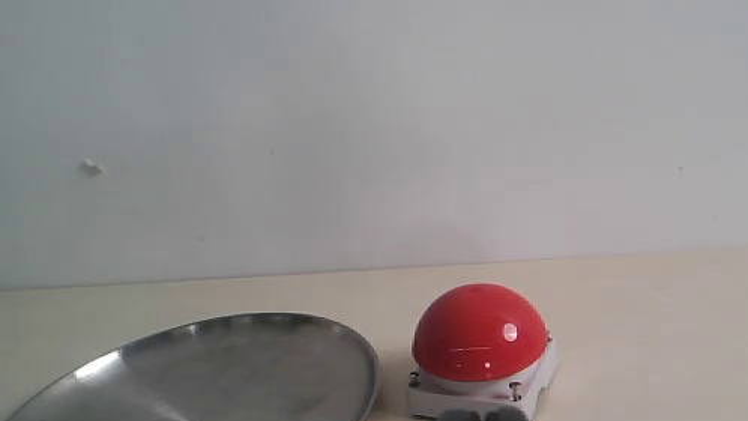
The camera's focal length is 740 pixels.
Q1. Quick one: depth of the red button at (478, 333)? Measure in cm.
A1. 46.5 centimeters

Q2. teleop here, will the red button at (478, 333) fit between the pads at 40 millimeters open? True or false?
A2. false

